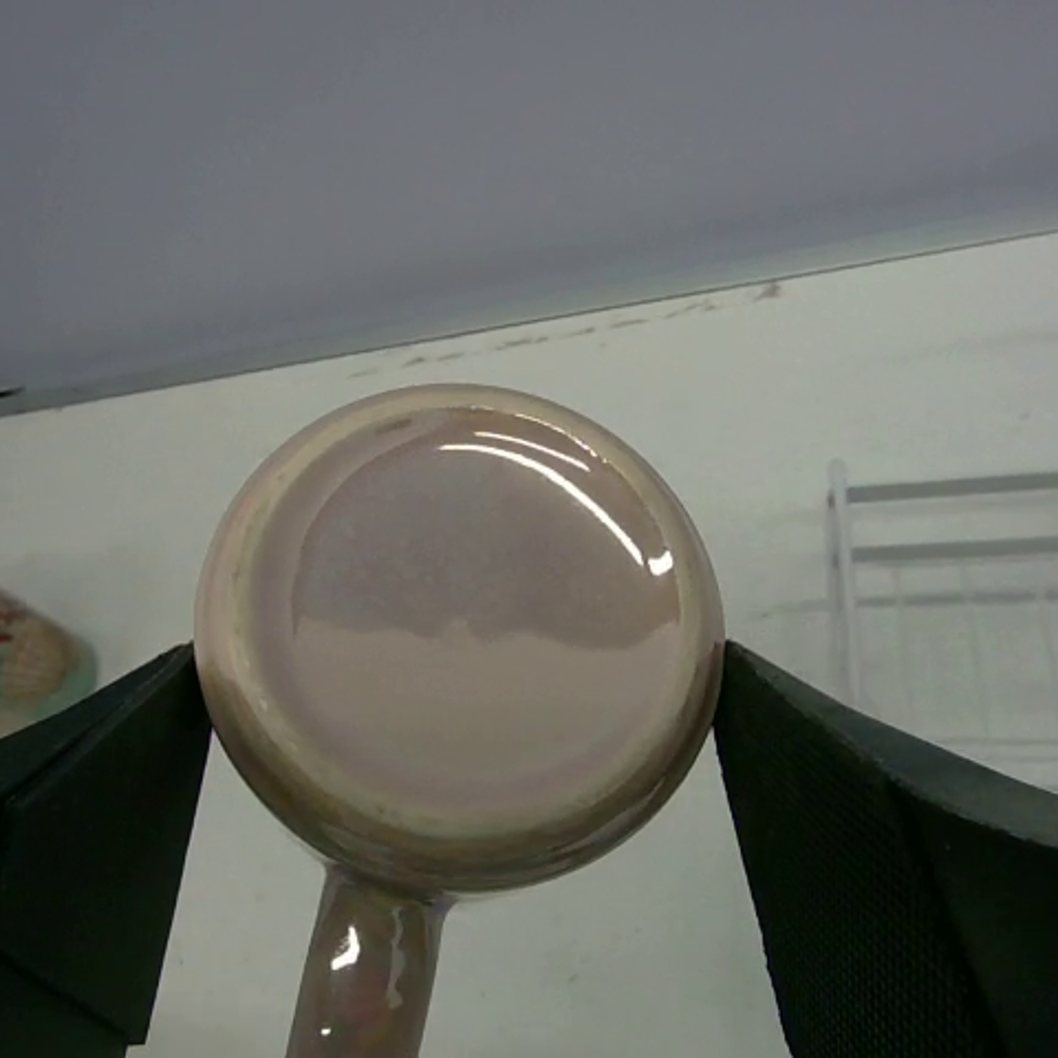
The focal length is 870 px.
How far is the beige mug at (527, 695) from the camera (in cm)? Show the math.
Physical size ≈ 7.6 cm
Edge pixels: (233, 763), (722, 650)
Apparent size = √((722 − 233)² + (763 − 650)²) = 502 px
Distance = focal length × physical size / apparent size = 870 × 7.6 / 502 = 13.2 cm
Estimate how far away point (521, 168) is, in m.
0.512
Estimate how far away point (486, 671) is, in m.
0.128
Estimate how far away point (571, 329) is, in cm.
56.1
